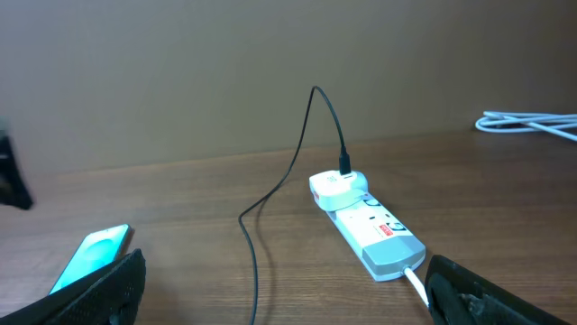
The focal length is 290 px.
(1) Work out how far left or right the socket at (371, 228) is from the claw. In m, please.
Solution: right: 0.097
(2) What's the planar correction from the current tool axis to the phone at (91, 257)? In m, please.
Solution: left: 0.266, then down: 0.211
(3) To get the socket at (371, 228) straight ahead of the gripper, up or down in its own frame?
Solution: down
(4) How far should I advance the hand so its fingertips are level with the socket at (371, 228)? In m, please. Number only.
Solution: 0.200
